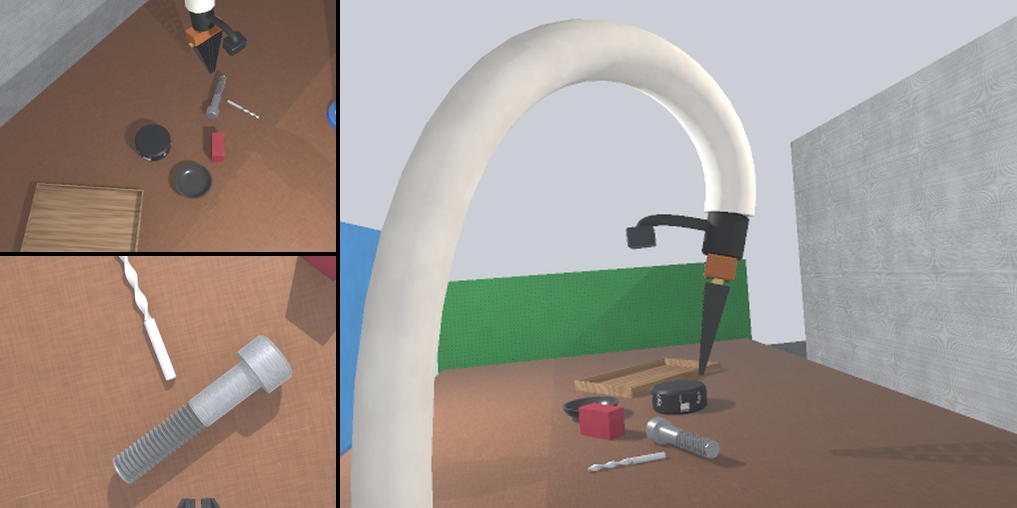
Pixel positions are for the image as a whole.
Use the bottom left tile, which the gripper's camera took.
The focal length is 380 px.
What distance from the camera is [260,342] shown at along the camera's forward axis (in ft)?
0.698

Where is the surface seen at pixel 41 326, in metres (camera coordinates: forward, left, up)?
(0.253, 0.082, 0.036)

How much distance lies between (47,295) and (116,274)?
0.048 m

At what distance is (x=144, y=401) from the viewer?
24.8cm

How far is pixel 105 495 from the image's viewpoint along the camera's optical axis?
254mm

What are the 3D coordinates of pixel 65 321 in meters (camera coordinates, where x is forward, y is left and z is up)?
(0.251, 0.067, 0.040)

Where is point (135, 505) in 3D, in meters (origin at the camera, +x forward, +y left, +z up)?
(0.252, 0.022, -0.082)

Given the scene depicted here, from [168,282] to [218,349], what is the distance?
5.3 cm

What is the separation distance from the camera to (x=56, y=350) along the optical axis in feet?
0.829

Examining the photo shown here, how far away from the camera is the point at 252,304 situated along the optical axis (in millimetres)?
237

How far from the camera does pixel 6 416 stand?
25.9 centimetres

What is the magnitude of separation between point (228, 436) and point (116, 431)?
0.241 ft

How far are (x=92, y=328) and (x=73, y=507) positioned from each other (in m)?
0.120

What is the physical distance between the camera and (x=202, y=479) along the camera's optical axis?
246 millimetres

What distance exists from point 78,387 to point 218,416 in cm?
9.5

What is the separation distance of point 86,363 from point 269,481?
0.462ft

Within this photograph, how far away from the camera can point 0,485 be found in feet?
0.859

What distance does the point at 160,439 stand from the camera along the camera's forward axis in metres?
0.225
